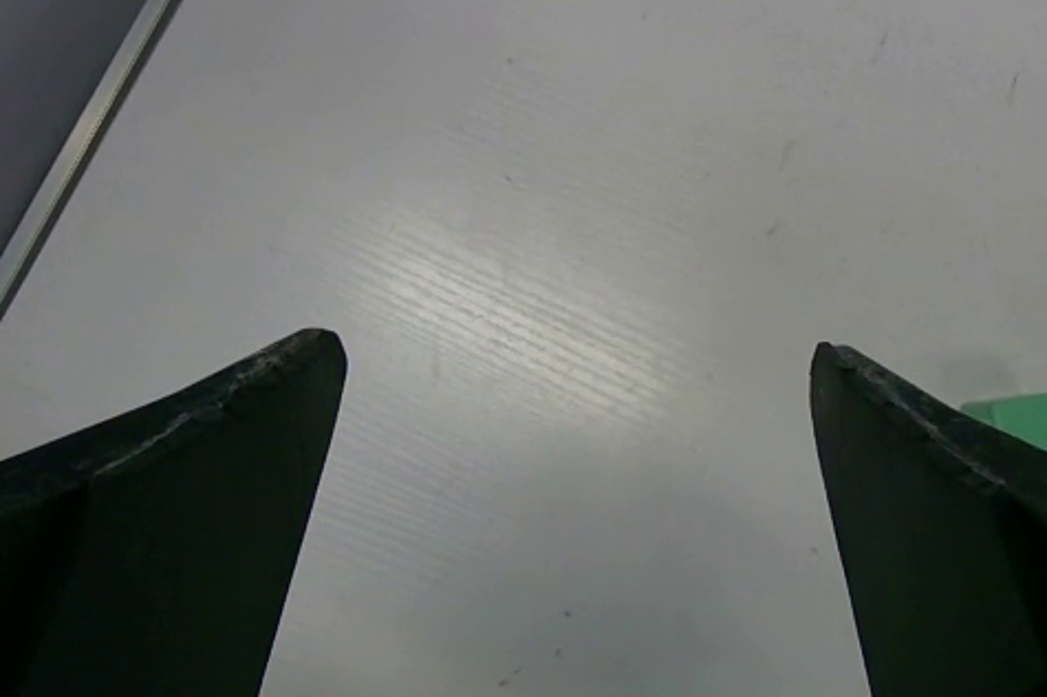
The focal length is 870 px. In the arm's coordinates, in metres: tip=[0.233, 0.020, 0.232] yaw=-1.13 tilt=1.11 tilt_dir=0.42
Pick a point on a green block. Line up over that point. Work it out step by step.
Green block: pixel (1034, 417)
Where the gripper would land: (563, 417)
Gap right in the picture ~ 0.187 m
Gap up in the picture ~ 0.000 m
Picture right, in the arm's axes = (cos(yaw), sin(yaw)) = (cos(-1.13), sin(-1.13)) = (0.427, -0.904)
Picture up, in the arm's axes = (-sin(yaw), cos(yaw)) = (0.904, 0.427)
Move = gap right * picture right + gap up * picture up = 0.187 * (0.427, -0.904) + 0.000 * (0.904, 0.427) = (0.080, -0.169) m
New position = tip + move = (0.233, 0.020) + (0.080, -0.169) = (0.313, -0.149) m
Length of the move = sqrt(0.080**2 + (-0.169)**2) = 0.187 m
Lined up already (within 0.02 m)? 0.187 >= 0.02, so no
